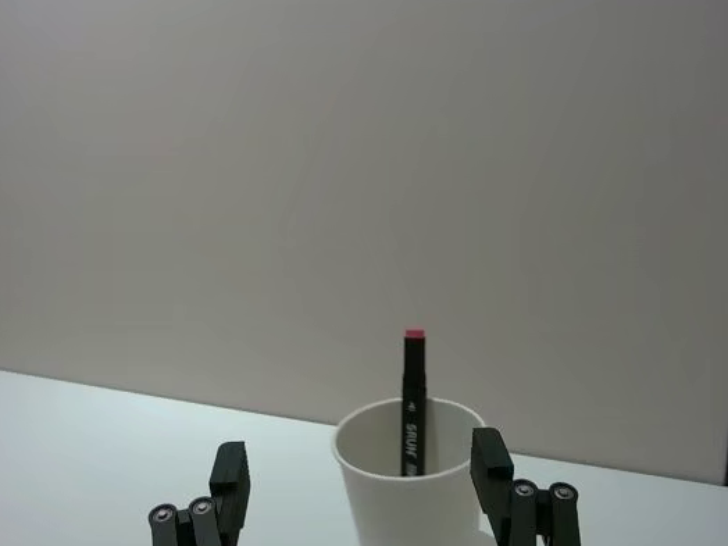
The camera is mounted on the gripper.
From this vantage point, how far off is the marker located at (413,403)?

13.2 inches

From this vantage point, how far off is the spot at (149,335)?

23.8 inches

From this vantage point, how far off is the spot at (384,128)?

17.2 inches

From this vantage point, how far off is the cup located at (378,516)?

11.2 inches

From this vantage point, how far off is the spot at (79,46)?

20.4 inches

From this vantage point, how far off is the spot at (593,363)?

16.4 inches

